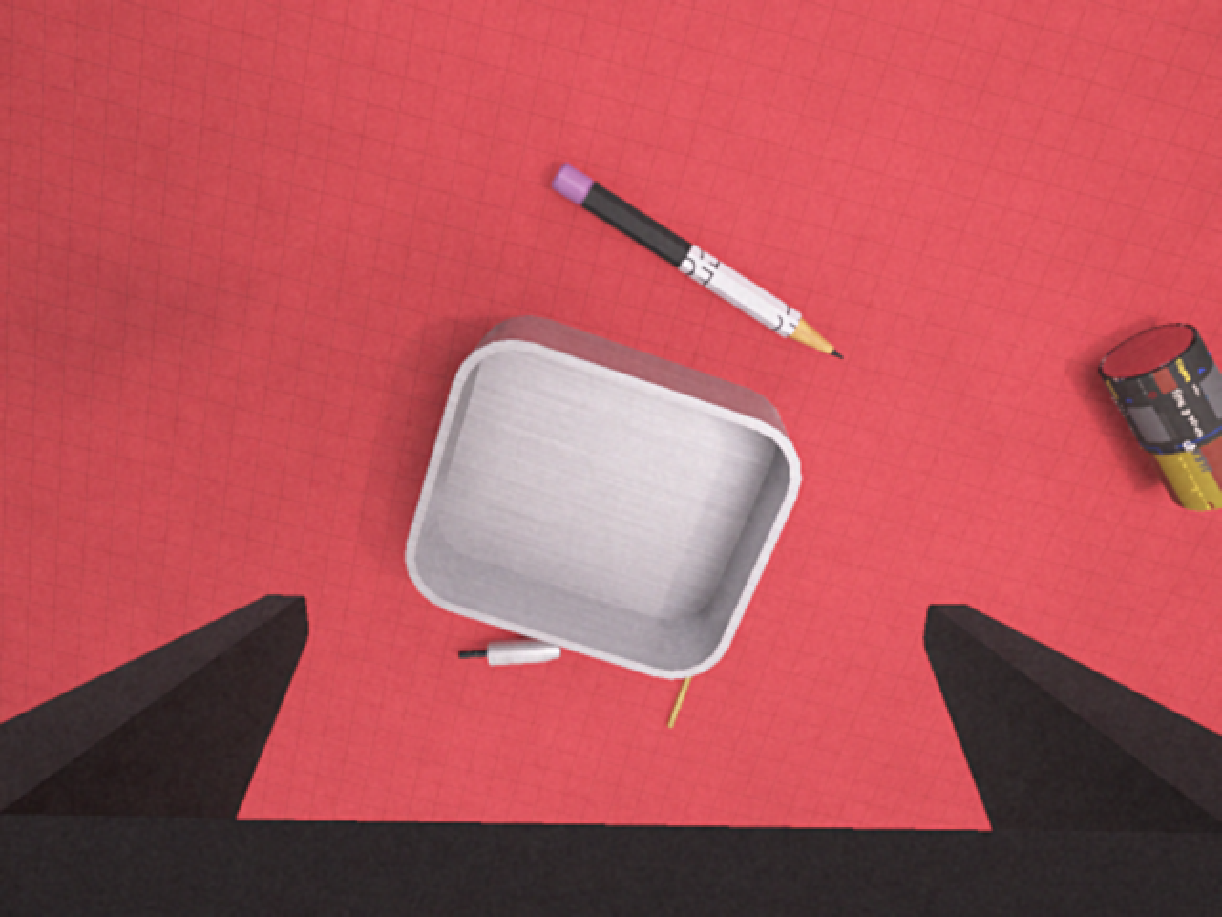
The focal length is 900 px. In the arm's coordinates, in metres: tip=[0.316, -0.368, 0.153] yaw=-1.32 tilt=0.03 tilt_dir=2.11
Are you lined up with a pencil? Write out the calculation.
Pencil: at (686, 256)
Spot straight below the gripper: (640, 290)
Gap right in the image: about 0.016 m
Gap up in the image: about 0.013 m
Image right, in the arm's axes = (cos(yaw), sin(yaw)) = (cos(-1.32), sin(-1.32)) = (0.248, -0.969)
Image up, in the arm's axes = (-sin(yaw), cos(yaw)) = (0.969, 0.248)
Move = gap right * image right + gap up * image up = 0.016 * (0.248, -0.969) + 0.013 * (0.969, 0.248) = (0.017, -0.012) m
New position = tip + move = (0.316, -0.368) + (0.017, -0.012) = (0.333, -0.380) m
Length of the move = sqrt(0.017^2 + (-0.012)^2) = 0.021 m
Lined up (within 0.02 m)? 0.021 >= 0.02, so no
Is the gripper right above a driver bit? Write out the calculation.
Driver bit: at (678, 702)
Spot straight below the gripper: (640, 290)
Gap right in the image: about 0.019 m
Gap up in the image: about -0.178 m
Image right, in the arm's axes = (cos(yaw), sin(yaw)) = (cos(-1.32), sin(-1.32)) = (0.248, -0.969)
Image up, in the arm's axes = (-sin(yaw), cos(yaw)) = (0.969, 0.248)
Move = gap right * image right + gap up * image up = 0.019 * (0.248, -0.969) + (-0.178) * (0.969, 0.248) = (-0.168, -0.063) m
New position = tip + move = (0.316, -0.368) + (-0.168, -0.063) = (0.148, -0.431) m
Length of the move = sqrt((-0.168)^2 + (-0.063)^2) = 0.179 m
Lined up (within 0.02 m)? 0.179 >= 0.02, so no
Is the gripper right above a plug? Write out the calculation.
Plug: at (514, 652)
Spot straight below the gripper: (640, 290)
Gap right in the image: about -0.051 m
Gap up in the image: about -0.151 m
Image right, in the arm's axes = (cos(yaw), sin(yaw)) = (cos(-1.32), sin(-1.32)) = (0.248, -0.969)
Image up, in the arm's axes = (-sin(yaw), cos(yaw)) = (0.969, 0.248)
Move = gap right * image right + gap up * image up = -0.051 * (0.248, -0.969) + (-0.151) * (0.969, 0.248) = (-0.159, 0.012) m
New position = tip + move = (0.316, -0.368) + (-0.159, 0.012) = (0.157, -0.356) m
Length of the move = sqrt((-0.159)^2 + 0.012^2) = 0.159 m
Lined up (within 0.02 m)? 0.159 >= 0.02, so no
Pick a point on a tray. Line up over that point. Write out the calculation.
Tray: at (600, 497)
Spot straight below the gripper: (640, 290)
Gap right in the image: about -0.015 m
Gap up in the image: about -0.083 m
Image right, in the arm's axes = (cos(yaw), sin(yaw)) = (cos(-1.32), sin(-1.32)) = (0.248, -0.969)
Image up, in the arm's axes = (-sin(yaw), cos(yaw)) = (0.969, 0.248)
Move = gap right * image right + gap up * image up = -0.015 * (0.248, -0.969) + (-0.083) * (0.969, 0.248) = (-0.084, -0.006) m
New position = tip + move = (0.316, -0.368) + (-0.084, -0.006) = (0.232, -0.374) m
Length of the move = sqrt((-0.084)^2 + (-0.006)^2) = 0.084 m
Lined up to begin with (within 0.02 m)? 0.084 >= 0.02, so no
